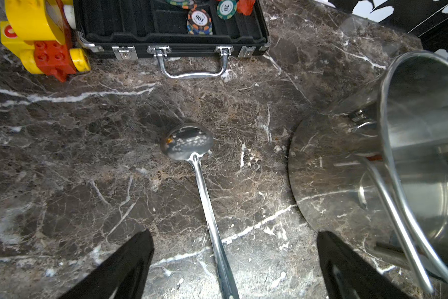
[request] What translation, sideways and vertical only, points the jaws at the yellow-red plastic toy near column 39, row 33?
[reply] left 214 millimetres; up 103 millimetres
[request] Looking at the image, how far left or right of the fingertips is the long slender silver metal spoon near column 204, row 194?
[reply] left 43 millimetres
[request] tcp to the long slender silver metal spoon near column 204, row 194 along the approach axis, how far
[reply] 127 millimetres
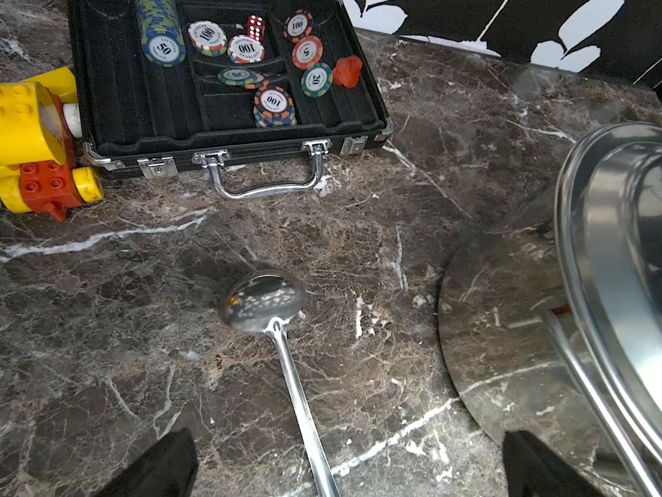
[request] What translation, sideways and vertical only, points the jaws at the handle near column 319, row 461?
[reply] left 22 millimetres; down 159 millimetres
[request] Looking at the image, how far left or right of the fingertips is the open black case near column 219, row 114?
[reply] left 134 millimetres
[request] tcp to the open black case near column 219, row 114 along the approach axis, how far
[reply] 305 millimetres
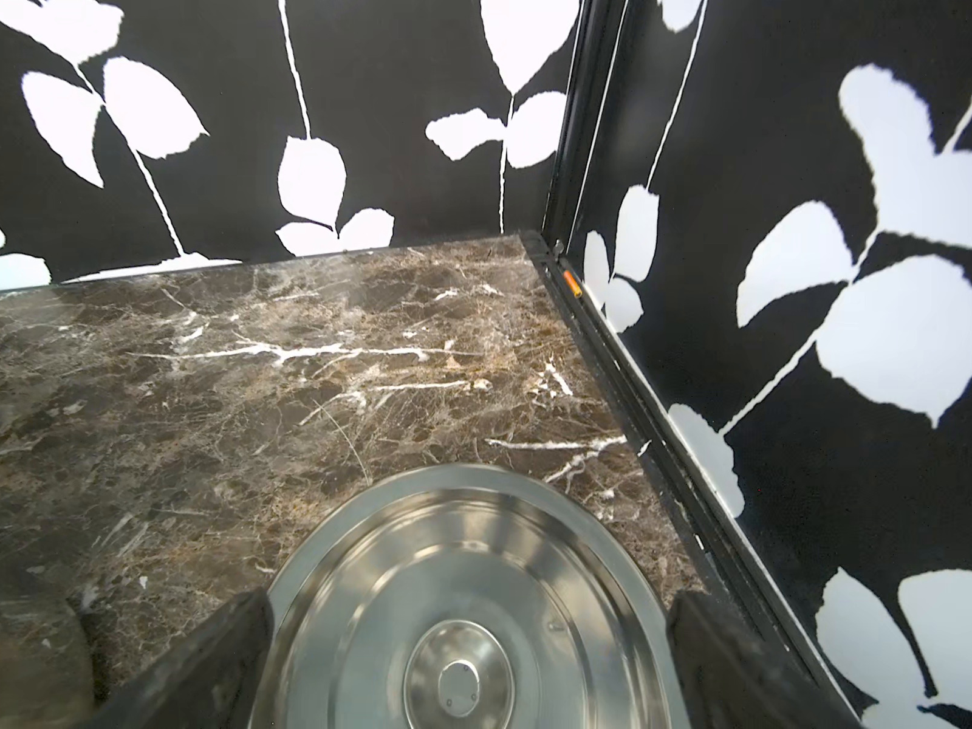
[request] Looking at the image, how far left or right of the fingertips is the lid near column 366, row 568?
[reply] left 67 millimetres
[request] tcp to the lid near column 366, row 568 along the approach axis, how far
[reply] 125 millimetres
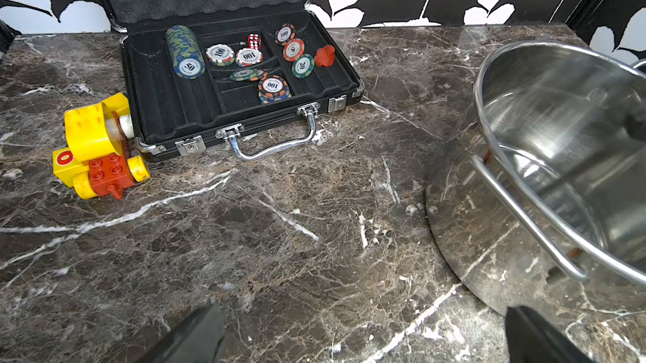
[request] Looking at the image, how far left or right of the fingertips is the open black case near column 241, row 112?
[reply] left 149 millimetres
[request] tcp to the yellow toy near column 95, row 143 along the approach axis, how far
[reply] 199 millimetres
